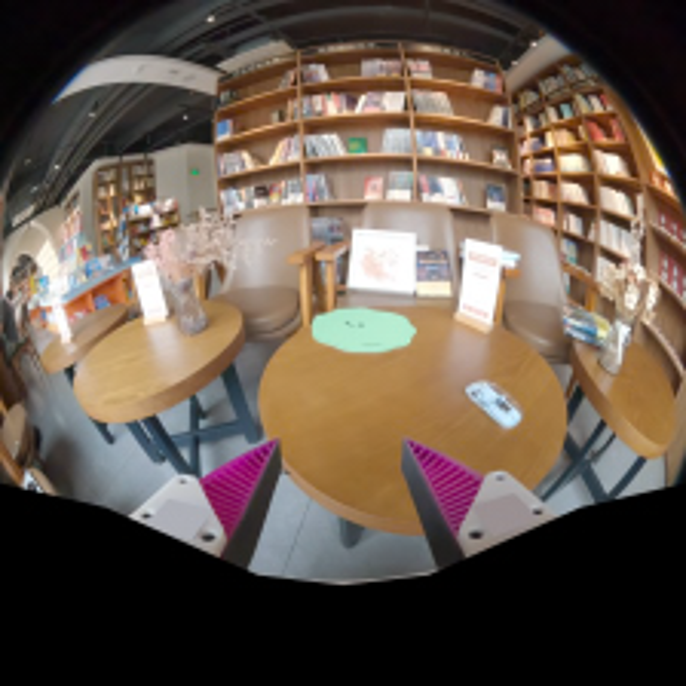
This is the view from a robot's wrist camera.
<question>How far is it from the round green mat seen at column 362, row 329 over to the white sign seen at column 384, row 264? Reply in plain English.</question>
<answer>It's about 627 mm.</answer>
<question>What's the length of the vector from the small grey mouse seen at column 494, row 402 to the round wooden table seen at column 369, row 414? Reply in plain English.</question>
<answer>roughly 207 mm</answer>
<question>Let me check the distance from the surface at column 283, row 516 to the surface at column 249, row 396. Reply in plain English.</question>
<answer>roughly 664 mm</answer>
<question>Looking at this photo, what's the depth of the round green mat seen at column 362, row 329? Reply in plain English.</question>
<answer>Maybe 642 mm.</answer>
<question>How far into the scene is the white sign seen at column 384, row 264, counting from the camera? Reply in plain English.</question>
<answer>Its depth is about 1165 mm.</answer>
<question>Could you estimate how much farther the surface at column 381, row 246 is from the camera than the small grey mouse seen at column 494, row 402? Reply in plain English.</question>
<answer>794 mm farther.</answer>
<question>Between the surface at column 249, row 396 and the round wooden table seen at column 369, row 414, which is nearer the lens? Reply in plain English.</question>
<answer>The round wooden table seen at column 369, row 414.</answer>
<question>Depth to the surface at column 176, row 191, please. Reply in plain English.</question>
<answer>It's roughly 4613 mm from the lens.</answer>
